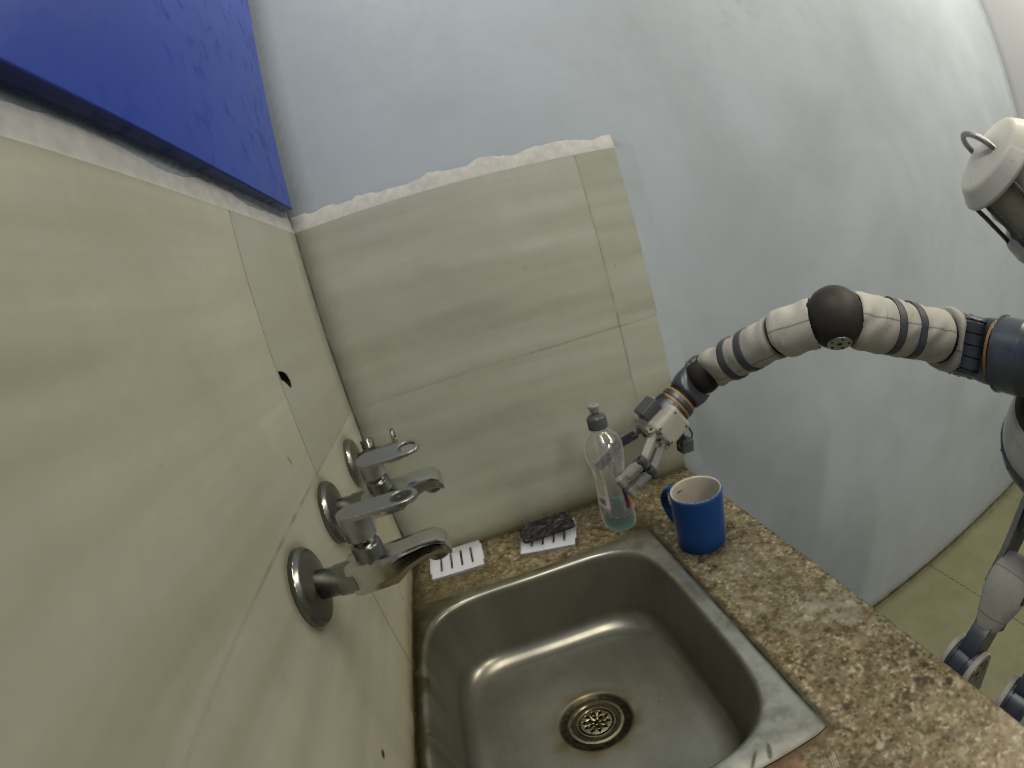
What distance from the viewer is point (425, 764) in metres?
0.429

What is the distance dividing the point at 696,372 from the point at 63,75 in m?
0.855

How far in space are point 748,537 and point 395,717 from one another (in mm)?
546

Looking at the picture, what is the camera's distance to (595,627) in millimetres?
756

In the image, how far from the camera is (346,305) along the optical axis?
0.767m

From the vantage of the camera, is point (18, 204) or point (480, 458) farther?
point (480, 458)

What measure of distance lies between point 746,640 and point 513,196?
72.9 cm

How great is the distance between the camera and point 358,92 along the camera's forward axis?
2.297 feet

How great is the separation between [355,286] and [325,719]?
62.9cm

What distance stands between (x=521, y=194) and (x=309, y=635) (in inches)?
27.52

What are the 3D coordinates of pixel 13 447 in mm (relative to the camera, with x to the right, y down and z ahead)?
(-200, 26, 126)

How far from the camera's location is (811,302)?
58.1cm

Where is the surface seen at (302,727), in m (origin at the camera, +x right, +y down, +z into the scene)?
(-0.147, 0.242, 0.269)

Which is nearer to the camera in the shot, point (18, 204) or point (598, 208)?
point (18, 204)

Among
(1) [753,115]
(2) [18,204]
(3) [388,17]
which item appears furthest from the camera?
(1) [753,115]

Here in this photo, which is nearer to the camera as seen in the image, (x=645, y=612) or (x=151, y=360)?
(x=151, y=360)

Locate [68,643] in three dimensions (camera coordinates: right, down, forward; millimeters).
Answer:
(-175, 103, 120)

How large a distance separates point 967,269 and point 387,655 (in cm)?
173.5

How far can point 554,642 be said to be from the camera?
74.8cm

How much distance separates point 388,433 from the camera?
2.692ft

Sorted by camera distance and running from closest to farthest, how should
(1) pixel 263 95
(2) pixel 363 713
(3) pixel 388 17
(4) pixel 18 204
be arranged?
1. (4) pixel 18 204
2. (2) pixel 363 713
3. (1) pixel 263 95
4. (3) pixel 388 17

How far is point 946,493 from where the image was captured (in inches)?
46.35

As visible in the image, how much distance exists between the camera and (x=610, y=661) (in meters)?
0.681
